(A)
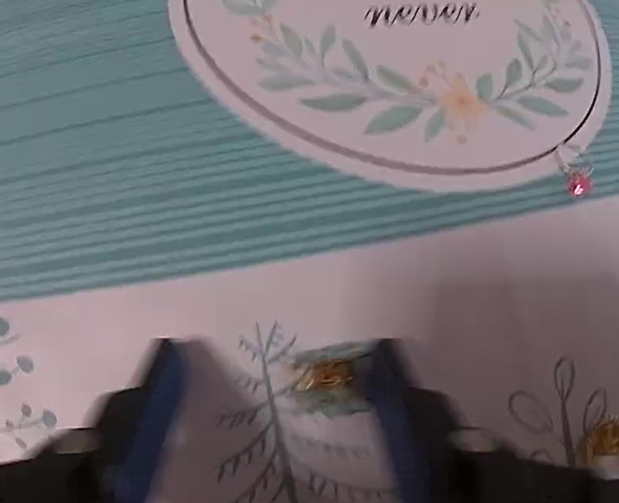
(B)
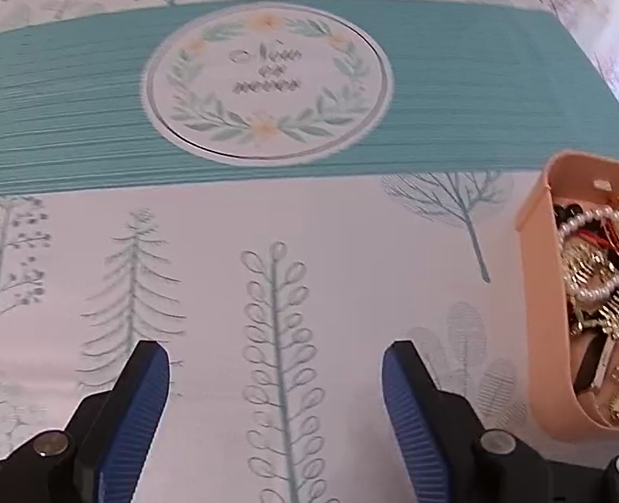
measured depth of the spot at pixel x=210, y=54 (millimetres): 372
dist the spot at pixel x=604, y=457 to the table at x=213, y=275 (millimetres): 260
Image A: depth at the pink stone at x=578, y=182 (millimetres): 154
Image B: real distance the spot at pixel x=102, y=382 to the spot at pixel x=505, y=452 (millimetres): 224
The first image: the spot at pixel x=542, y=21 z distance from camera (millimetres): 181
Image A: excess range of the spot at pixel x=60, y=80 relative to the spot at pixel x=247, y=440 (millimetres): 33
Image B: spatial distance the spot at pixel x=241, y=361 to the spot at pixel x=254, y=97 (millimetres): 200
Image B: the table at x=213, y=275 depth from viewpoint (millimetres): 275
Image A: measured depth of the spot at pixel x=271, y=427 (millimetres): 122
